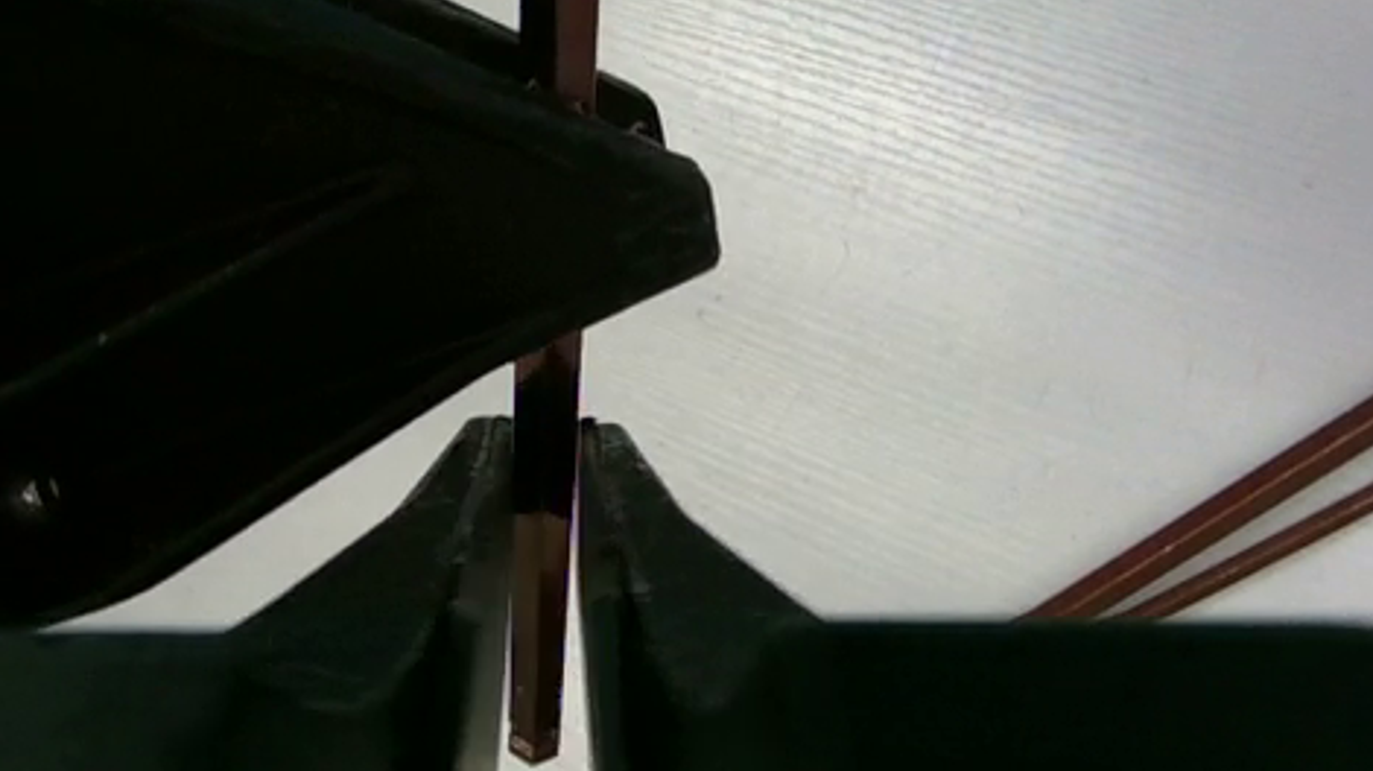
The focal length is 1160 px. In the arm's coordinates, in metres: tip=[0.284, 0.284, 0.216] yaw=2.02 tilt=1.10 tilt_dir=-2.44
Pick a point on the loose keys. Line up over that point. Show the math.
Loose keys: pixel (1283, 492)
Where the gripper would land: (542, 445)
Error right in the image ≈ 0.101 m
Error up in the image ≈ -0.007 m
Image right, in the arm's axes = (cos(yaw), sin(yaw)) = (cos(2.02), sin(2.02)) = (-0.434, 0.901)
Image up, in the arm's axes = (-sin(yaw), cos(yaw)) = (-0.901, -0.434)
Move = error right · image right + error up · image up = 0.101 · (-0.434, 0.901) + (-0.007) · (-0.901, -0.434) = (-0.038, 0.094) m
Goal = tip + move = (0.284, 0.284) + (-0.038, 0.094) = (0.246, 0.378) m
Length of the move = √((-0.038)² + 0.094²) = 0.101 m
Lined up to begin with (within 0.02 m)? 0.101 ≥ 0.02, so no
